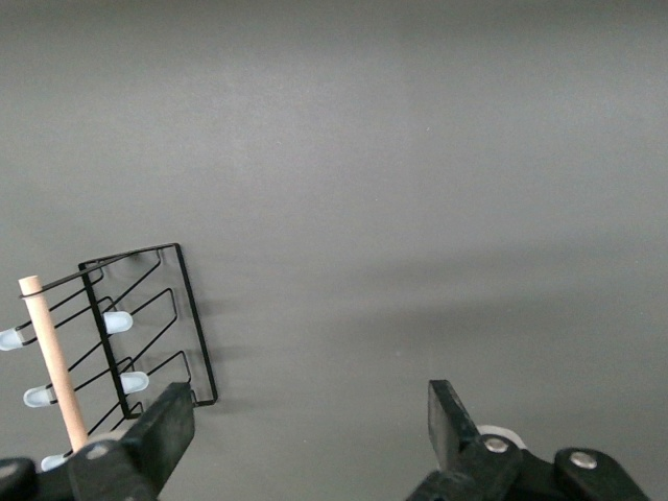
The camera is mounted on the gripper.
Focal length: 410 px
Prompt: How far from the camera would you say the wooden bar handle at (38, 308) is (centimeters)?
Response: The camera is 28.6 cm from the wooden bar handle at (38, 308).

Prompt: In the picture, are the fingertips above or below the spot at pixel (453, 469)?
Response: The fingertips appear above the spot at pixel (453, 469) in the picture.

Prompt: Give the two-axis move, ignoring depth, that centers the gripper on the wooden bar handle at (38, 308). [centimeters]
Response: Move 20.4 cm left and 1.3 cm up to align with the wooden bar handle at (38, 308).

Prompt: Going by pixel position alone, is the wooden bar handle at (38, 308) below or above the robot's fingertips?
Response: The wooden bar handle at (38, 308) appears above the robot's fingertips in the 2D image.

